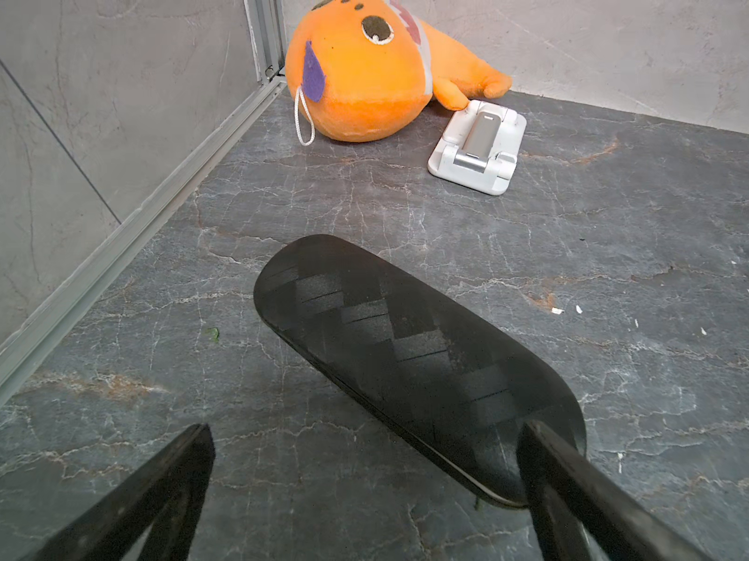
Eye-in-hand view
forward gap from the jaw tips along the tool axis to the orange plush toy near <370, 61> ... 7.1 inches
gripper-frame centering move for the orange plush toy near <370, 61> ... 0.2 inches to the right and 4.3 inches up
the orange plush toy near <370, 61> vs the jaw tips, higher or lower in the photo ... higher
